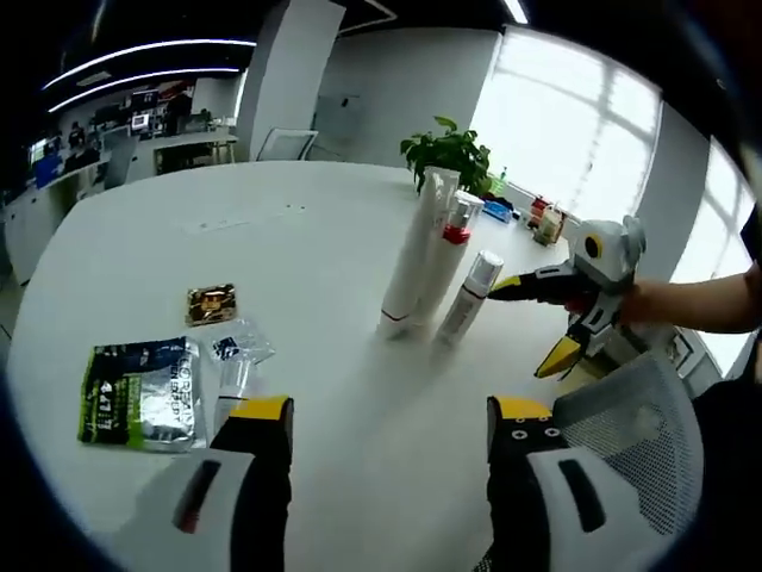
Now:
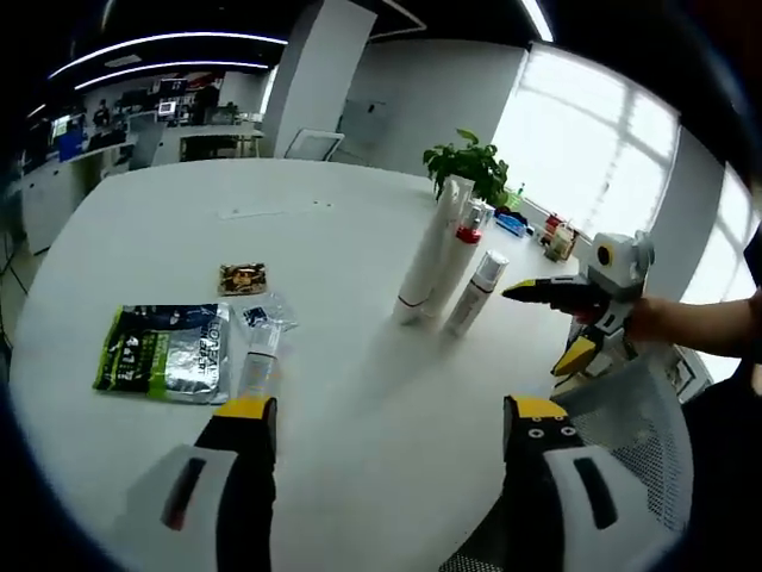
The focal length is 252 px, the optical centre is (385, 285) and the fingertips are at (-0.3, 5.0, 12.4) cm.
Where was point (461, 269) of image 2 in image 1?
[450, 273]
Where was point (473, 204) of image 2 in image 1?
[459, 198]
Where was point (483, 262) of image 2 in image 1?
[476, 265]
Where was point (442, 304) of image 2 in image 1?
[432, 311]
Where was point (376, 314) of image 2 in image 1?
[359, 328]
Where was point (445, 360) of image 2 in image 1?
[440, 375]
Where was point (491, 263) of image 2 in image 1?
[484, 266]
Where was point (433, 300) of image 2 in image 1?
[422, 309]
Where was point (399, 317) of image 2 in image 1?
[384, 332]
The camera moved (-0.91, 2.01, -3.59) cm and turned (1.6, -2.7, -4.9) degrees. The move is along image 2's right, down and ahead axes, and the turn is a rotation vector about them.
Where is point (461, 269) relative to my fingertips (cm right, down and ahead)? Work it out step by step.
Same point in image 1: (450, 273)
Lens distortion: small
With the camera's turn undone = (450, 273) rotated by (-1.6, 2.7, 4.9) degrees = (463, 286)
Disparity in y = 286 - 269 = 17 px
Pixels from centre = 286 - 285 = 1 px
Depth = (focal length * move down - pixels from centre * move ahead) / disparity = (252 * 2.01 - 1 * (-3.59)) / 17 = (506.52 - (-3.59)) / 17 = 510.11 / 17 = 30.0 cm
Right of the camera ≈ 9.3 cm
Down from the camera ≈ -2.0 cm
From the fingertips = (right, down, depth) - fingertips = (9.3, -2.0, 30.0) - (-0.3, 5.0, 12.4) = (9.6, -7.0, 17.6) cm
Between the fingers? no
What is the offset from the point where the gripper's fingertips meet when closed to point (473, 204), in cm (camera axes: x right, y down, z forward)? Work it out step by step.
Same point in image 1: (459, 198)
Lens distortion: small
With the camera's turn undone = (459, 198) rotated by (-1.6, 2.7, 4.9) degrees = (478, 212)
Disparity in y = 212 - 204 = 8 px, too small to triangulate
Estimated depth ≈ 26.6 cm
Right of the camera ≈ 10.0 cm
Down from the camera ≈ -9.3 cm
From the fingertips = (right, down, depth) - fingertips = (10.0, -9.3, 26.6) - (-0.3, 5.0, 12.4) = (10.3, -14.3, 14.2) cm
Between the fingers? no
